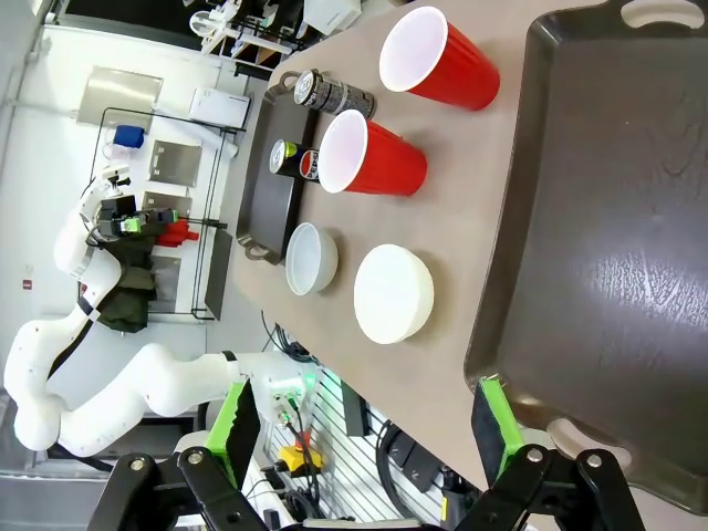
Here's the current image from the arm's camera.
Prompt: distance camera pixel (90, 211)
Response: About 27.3 in.

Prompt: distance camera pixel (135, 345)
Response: About 143.1 in.

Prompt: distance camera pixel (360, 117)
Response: About 16.2 in.

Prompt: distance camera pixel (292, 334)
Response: About 28.7 in.

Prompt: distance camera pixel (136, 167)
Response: About 133.2 in.

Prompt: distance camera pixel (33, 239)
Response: About 112.7 in.

